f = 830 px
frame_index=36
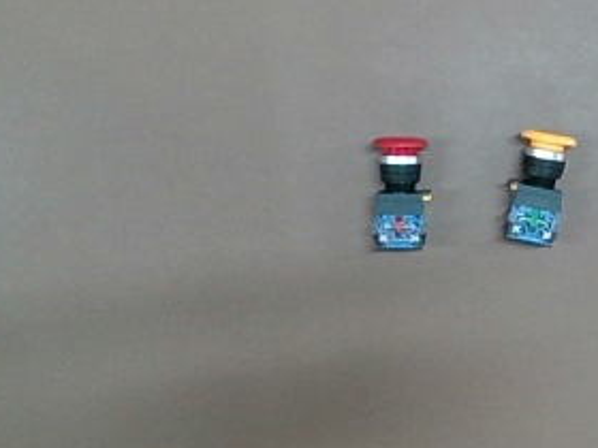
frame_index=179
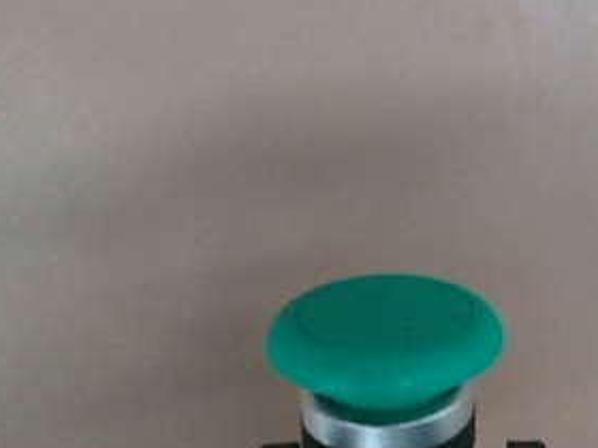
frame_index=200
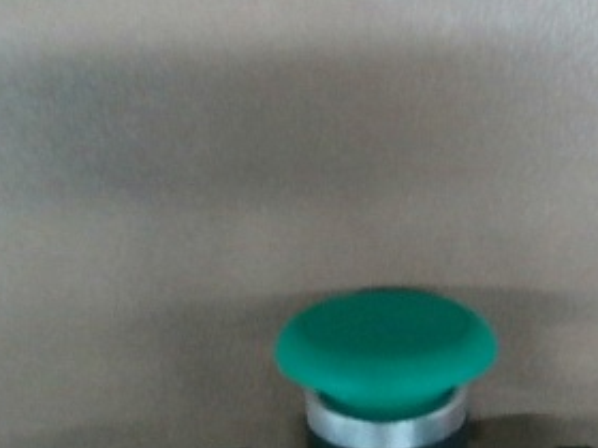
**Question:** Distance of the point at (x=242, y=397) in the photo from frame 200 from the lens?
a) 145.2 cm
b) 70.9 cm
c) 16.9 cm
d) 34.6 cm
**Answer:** c

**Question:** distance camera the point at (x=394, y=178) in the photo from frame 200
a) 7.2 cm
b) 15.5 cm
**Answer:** b

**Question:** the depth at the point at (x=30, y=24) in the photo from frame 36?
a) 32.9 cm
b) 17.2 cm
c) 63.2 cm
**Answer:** c

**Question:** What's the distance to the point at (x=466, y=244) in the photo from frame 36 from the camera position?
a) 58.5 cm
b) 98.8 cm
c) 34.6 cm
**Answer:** a

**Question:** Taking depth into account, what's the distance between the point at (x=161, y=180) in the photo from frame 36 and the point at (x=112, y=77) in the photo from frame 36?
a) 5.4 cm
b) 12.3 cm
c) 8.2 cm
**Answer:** c

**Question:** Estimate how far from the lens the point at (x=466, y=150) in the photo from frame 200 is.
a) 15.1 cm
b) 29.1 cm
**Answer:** a

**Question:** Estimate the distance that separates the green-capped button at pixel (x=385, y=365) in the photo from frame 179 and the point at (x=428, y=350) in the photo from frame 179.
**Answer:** 0.7 cm

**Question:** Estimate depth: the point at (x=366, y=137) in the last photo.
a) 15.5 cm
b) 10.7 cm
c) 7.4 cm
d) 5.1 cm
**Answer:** a

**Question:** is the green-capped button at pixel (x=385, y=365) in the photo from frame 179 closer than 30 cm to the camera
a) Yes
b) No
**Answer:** a

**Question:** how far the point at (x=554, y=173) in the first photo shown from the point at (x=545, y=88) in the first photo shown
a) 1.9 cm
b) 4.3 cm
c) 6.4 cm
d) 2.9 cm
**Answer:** c

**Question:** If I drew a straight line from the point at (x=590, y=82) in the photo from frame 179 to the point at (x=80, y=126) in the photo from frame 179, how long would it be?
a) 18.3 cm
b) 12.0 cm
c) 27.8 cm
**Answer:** a

